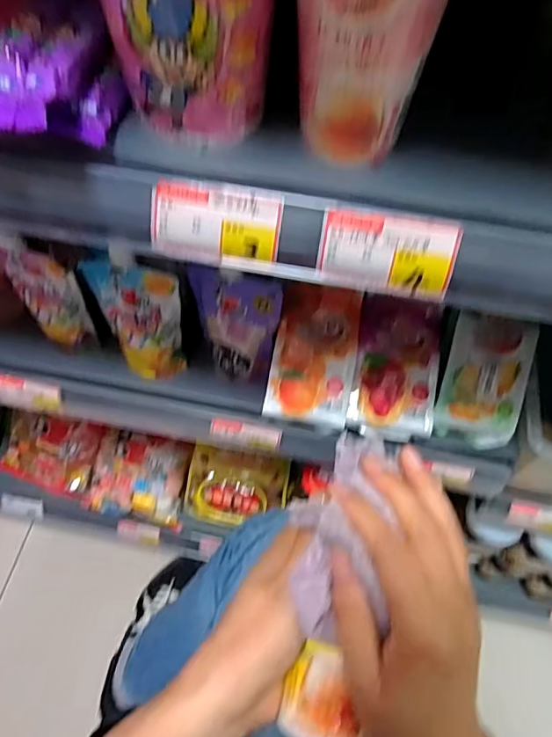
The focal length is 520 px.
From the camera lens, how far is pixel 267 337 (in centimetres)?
47.0

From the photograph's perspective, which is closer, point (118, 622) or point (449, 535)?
point (449, 535)

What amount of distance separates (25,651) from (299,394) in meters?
0.796

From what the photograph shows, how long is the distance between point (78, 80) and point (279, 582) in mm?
290

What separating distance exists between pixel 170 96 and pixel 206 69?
2.4 cm

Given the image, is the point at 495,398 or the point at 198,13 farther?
the point at 495,398

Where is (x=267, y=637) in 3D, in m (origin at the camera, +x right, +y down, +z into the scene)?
(-0.005, 0.146, 0.282)

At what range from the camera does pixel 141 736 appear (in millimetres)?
277

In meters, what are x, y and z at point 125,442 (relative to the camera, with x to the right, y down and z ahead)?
(-0.234, 0.115, 0.802)

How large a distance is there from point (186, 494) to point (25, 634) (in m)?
0.425

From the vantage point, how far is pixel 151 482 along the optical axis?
808 mm

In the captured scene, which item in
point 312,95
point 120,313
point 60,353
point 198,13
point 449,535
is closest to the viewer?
point 198,13

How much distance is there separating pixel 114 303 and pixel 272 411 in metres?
0.173

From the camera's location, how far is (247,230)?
0.281 metres

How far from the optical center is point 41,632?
0.940 metres

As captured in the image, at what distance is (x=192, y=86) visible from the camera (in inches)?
9.85

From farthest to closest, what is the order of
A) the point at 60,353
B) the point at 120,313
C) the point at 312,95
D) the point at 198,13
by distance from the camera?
the point at 60,353 → the point at 120,313 → the point at 312,95 → the point at 198,13

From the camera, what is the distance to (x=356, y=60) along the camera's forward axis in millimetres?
229

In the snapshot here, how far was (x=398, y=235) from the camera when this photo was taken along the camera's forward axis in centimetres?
27.0

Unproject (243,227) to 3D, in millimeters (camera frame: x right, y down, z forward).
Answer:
(-18, -77, 281)

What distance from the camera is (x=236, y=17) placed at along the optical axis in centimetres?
22.8

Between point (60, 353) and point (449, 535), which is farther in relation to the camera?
point (60, 353)

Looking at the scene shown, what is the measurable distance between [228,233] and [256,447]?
0.931ft
